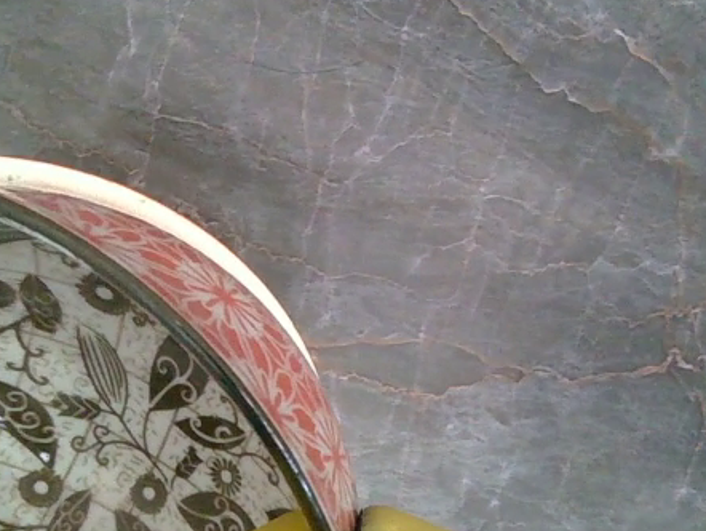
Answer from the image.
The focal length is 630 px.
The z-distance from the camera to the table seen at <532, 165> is 180 millimetres.
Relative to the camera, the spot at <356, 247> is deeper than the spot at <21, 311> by 56 millimetres.
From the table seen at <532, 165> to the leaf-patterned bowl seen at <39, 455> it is 144 millimetres.
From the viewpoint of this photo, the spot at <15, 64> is 144 millimetres away.
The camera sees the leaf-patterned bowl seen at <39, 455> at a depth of 126 millimetres.
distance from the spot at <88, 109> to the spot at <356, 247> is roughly 74 millimetres
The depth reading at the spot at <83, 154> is 151 millimetres.
